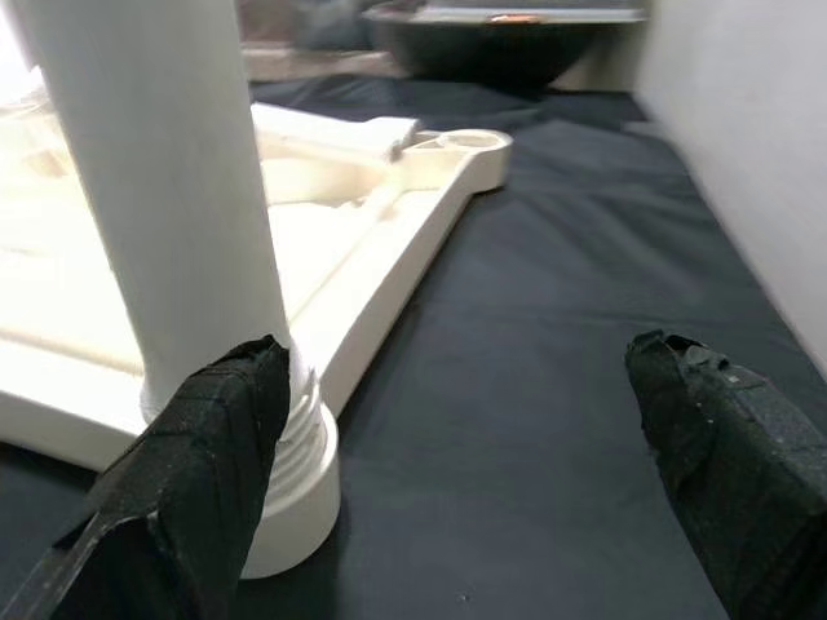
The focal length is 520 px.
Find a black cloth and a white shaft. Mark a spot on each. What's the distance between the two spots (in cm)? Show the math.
Black cloth: pixel (507, 497), depth ~ 17.4 cm
White shaft: pixel (147, 87), depth ~ 8.6 cm
Gap in the image plane ~ 12.6 cm
Depth gap = 17.4 - 8.6 = 8.8 cm
Distance = sqrt(gap in the image plane**2 + depth gap**2) = sqrt(12.6**2 + 8.8**2) = 15.4 cm
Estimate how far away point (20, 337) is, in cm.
20.6
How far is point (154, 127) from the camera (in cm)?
9.0
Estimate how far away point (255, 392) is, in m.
0.09
